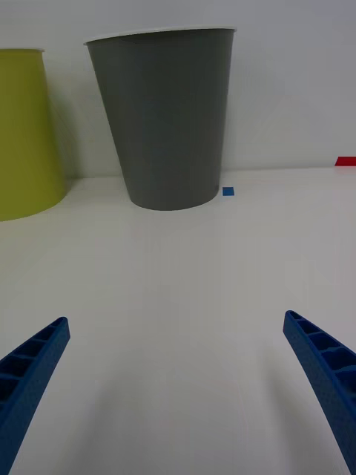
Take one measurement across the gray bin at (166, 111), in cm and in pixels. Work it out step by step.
Physical size ≈ 22.5 cm
Edges: (160, 31), (169, 209)
Apparent size = √((169 − 160)² + (209 − 31)²) = 178 px
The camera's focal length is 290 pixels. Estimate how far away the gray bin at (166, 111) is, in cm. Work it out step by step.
Depth = focal length × physical size / apparent size = 290 × 22.5 / 178 = 36.7 cm
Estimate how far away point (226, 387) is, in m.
0.203
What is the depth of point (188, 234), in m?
0.383
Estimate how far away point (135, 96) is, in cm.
35.0
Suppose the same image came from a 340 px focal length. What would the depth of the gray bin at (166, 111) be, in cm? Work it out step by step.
Depth = focal length × physical size / apparent size = 340 × 22.5 / 178 = 43.0 cm
